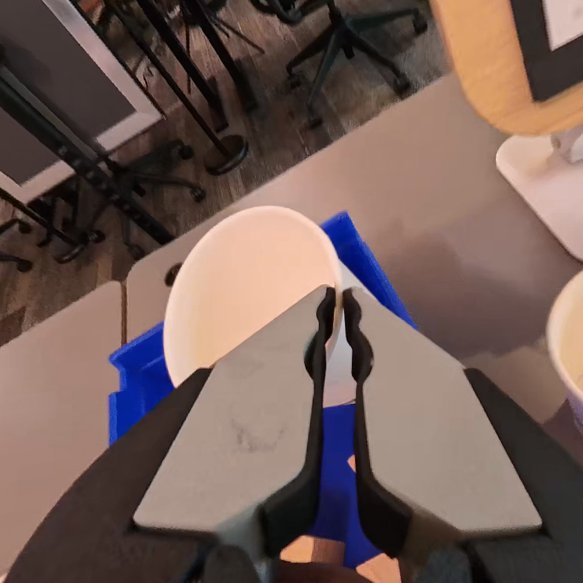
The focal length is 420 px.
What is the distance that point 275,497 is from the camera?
0.066m

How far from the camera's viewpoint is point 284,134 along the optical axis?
79.58 inches

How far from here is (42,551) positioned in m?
0.062

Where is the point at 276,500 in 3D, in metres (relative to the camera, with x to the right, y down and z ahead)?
(-0.002, 0.034, 0.066)

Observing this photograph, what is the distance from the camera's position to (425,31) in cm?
191.1

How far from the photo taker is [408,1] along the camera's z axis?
6.949ft

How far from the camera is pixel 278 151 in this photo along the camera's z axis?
1973 millimetres

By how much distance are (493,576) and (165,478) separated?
0.053 m

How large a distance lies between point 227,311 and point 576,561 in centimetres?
16.3

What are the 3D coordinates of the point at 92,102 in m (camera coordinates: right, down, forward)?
(-0.239, -0.229, 0.587)

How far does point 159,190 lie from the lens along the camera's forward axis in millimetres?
2273

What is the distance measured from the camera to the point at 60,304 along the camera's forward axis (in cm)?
216.0

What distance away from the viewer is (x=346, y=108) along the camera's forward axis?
6.199ft

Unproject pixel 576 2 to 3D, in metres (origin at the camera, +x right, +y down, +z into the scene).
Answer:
(0.125, -0.123, 0.181)
